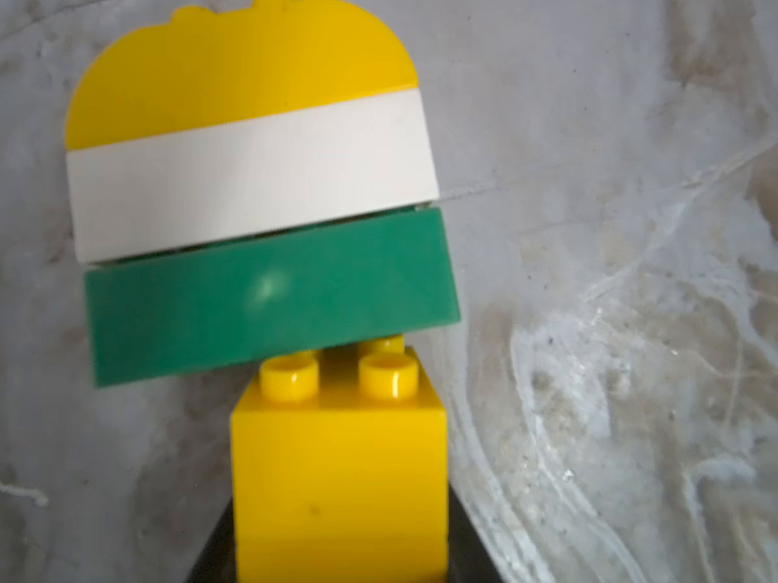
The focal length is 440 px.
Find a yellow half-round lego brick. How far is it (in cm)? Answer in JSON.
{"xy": [282, 56], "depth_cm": 7.9}
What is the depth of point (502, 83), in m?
0.110
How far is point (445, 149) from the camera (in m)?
0.109
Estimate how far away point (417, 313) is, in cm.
7.5
